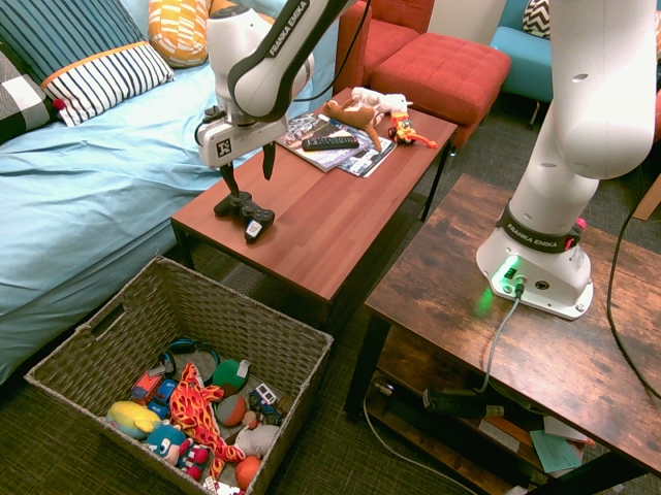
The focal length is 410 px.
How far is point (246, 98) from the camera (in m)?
0.598
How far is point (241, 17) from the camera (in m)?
0.626
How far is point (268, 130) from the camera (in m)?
0.816
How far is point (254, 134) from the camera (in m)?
0.795
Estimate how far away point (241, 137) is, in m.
0.774
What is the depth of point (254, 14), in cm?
64.0
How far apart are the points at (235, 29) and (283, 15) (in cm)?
13.7
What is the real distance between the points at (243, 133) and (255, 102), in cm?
18.6
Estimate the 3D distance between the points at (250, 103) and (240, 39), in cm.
12.5
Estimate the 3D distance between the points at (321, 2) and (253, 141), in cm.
33.7
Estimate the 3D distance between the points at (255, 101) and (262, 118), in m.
0.030
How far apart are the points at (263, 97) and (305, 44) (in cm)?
9.5
